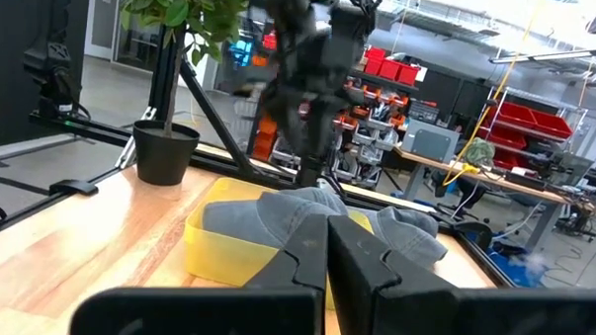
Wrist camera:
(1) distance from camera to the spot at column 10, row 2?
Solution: approx. 209.2 cm
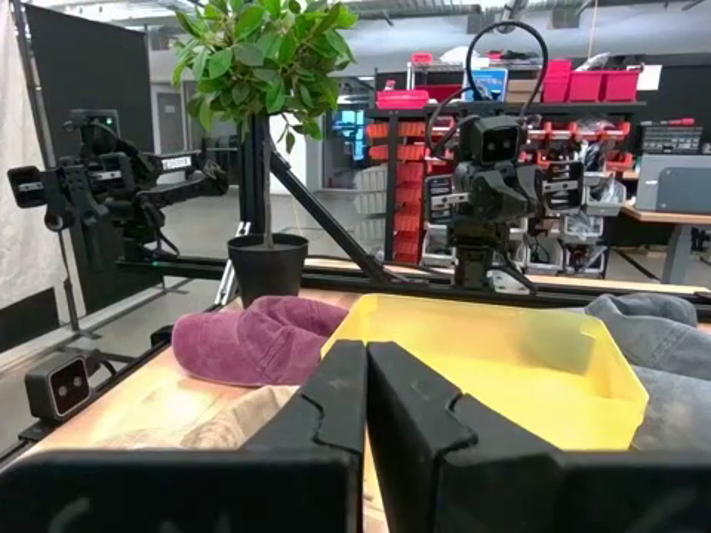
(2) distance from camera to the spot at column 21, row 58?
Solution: approx. 214.5 cm
